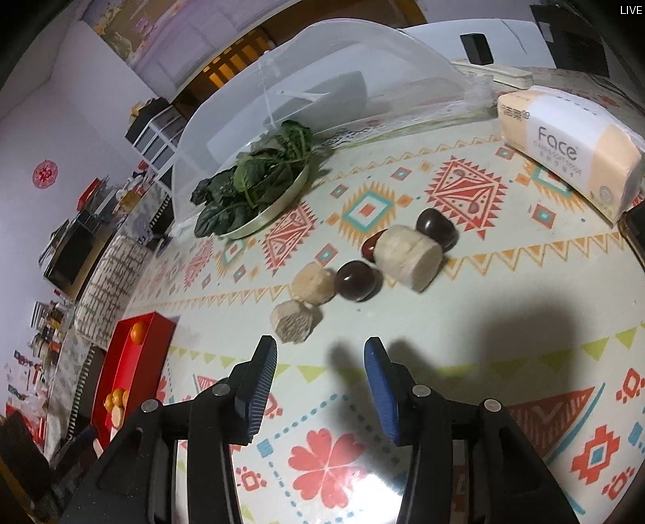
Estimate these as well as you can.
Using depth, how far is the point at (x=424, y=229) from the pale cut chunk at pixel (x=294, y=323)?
10.6cm
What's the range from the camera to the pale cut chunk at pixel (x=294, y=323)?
16.5cm
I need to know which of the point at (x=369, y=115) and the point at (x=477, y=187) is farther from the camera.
The point at (x=369, y=115)
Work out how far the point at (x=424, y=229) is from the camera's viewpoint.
14.6cm
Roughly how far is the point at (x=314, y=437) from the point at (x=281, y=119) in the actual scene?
35.0cm
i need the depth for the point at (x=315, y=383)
15.1cm
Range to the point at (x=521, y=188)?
13.8cm
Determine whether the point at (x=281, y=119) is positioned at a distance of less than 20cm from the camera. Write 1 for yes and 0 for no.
0
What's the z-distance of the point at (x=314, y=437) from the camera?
12.9cm
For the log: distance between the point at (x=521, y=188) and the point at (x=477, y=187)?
4.0cm
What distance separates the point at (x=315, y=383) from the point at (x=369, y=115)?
32.1cm
